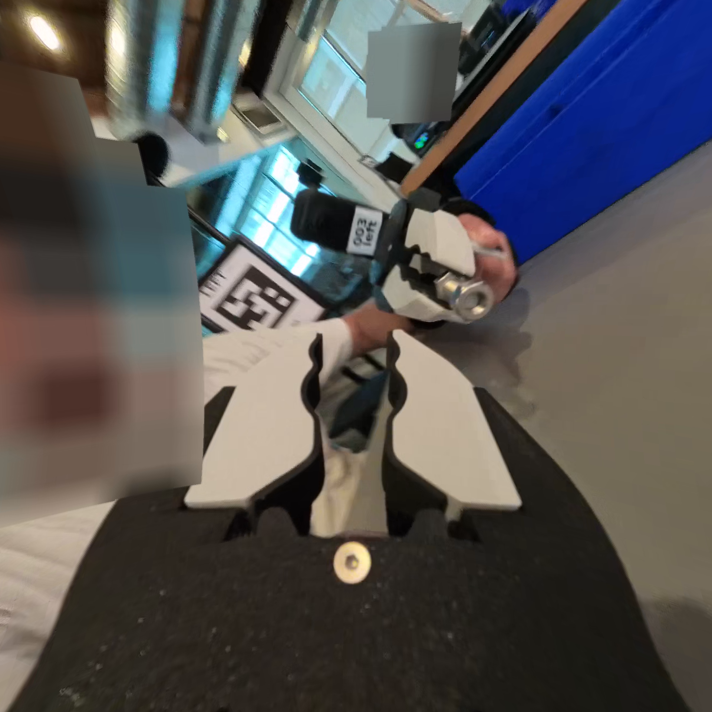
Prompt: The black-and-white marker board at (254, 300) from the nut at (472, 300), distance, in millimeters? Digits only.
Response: 708

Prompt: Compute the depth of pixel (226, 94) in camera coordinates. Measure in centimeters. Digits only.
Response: 302.8

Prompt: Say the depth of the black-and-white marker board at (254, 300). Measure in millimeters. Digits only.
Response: 762

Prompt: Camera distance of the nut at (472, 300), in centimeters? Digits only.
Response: 13.8

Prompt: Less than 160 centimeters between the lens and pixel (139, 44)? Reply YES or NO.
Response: NO

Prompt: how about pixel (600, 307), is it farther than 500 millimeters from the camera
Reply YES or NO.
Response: NO

